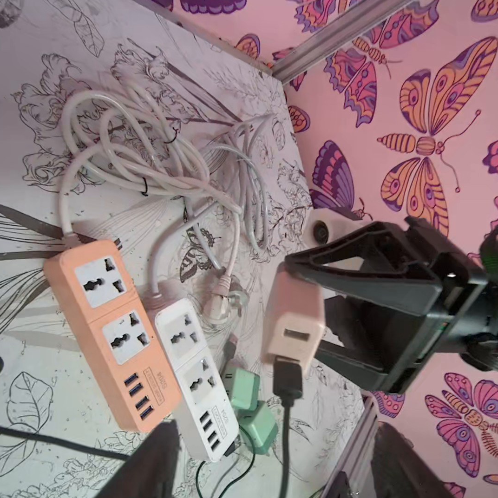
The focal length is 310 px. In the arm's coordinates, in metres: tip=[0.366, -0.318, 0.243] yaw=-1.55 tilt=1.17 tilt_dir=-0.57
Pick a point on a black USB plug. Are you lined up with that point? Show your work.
Black USB plug: at (288, 376)
Where the gripper would land if it went straight down: (19, 421)
Gap right in the picture ≈ 0.044 m
Gap up in the picture ≈ 0.021 m
Picture right, in the arm's axes = (cos(yaw), sin(yaw)) = (cos(-1.55), sin(-1.55)) = (0.021, -1.000)
Picture up, in the arm's axes = (-sin(yaw), cos(yaw)) = (1.000, 0.021)
Move = gap right × picture right + gap up × picture up = 0.044 × (0.021, -1.000) + 0.021 × (1.000, 0.021) = (0.022, -0.044) m
Goal = tip + move = (0.366, -0.318) + (0.022, -0.044) = (0.388, -0.362) m
Distance to move = √(0.022² + (-0.044)²) = 0.049 m
Lined up (within 0.02 m)? 0.049 ≥ 0.02, so no
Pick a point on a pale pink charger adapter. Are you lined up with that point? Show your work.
Pale pink charger adapter: at (292, 324)
Where the gripper would land if it went straight down: (19, 421)
Gap right in the picture ≈ 0.038 m
Gap up in the picture ≈ 0.043 m
Picture right, in the arm's axes = (cos(yaw), sin(yaw)) = (cos(-1.55), sin(-1.55)) = (0.021, -1.000)
Picture up, in the arm's axes = (-sin(yaw), cos(yaw)) = (1.000, 0.021)
Move = gap right × picture right + gap up × picture up = 0.038 × (0.021, -1.000) + 0.043 × (1.000, 0.021) = (0.044, -0.037) m
Goal = tip + move = (0.366, -0.318) + (0.044, -0.037) = (0.410, -0.355) m
Distance to move = √(0.044² + (-0.037)²) = 0.057 m
Lined up (within 0.02 m)? 0.057 ≥ 0.02, so no
